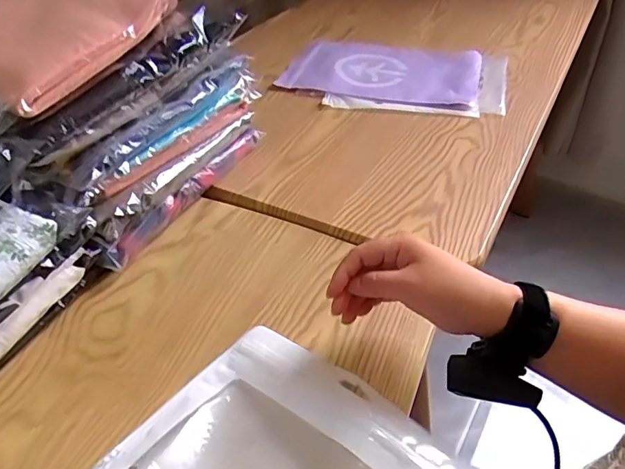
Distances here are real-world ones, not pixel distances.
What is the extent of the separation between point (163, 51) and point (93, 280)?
9.47 inches

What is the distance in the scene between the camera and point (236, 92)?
1.969 ft

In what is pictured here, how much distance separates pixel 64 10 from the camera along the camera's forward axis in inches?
18.62

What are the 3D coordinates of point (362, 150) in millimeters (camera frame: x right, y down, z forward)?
(67, -113, 672)

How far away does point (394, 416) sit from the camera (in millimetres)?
376

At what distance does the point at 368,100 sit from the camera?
2.534 ft

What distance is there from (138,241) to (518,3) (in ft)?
3.490

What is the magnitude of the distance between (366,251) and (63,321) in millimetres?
301

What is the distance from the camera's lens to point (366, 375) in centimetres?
42.8

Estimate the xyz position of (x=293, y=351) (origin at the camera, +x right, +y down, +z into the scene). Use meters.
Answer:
(-0.016, 0.101, 0.432)

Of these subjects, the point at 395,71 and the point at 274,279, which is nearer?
the point at 274,279

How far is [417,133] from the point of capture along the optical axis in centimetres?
71.1

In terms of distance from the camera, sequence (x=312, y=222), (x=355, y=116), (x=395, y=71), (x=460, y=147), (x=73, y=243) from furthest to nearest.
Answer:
(x=395, y=71) → (x=355, y=116) → (x=460, y=147) → (x=312, y=222) → (x=73, y=243)

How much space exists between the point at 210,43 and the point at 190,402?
36.7cm

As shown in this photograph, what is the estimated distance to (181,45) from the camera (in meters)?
0.521

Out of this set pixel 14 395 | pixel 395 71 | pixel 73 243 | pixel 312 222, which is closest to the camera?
pixel 14 395

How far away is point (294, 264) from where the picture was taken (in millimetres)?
531

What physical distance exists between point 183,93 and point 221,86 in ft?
0.157

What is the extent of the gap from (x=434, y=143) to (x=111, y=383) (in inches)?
19.17

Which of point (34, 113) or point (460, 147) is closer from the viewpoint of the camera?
point (34, 113)

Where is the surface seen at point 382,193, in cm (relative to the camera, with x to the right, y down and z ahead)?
(8.6, -5.0, 60.4)

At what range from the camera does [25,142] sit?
41.4cm

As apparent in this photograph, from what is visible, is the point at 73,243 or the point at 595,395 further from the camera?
the point at 73,243
